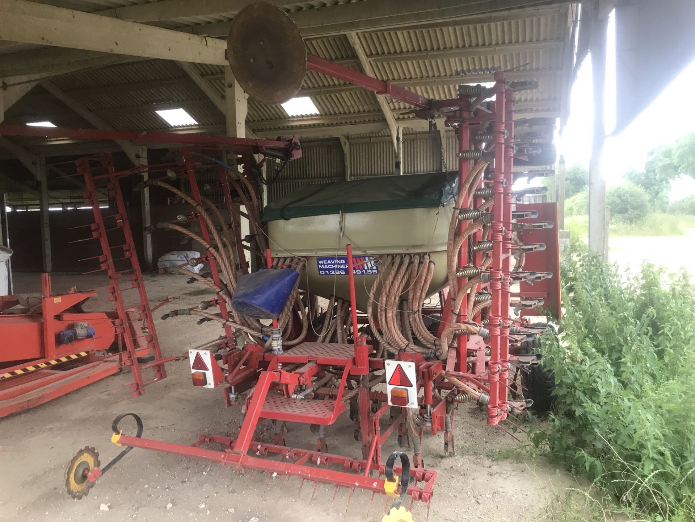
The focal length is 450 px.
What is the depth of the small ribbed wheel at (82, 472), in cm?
316.6
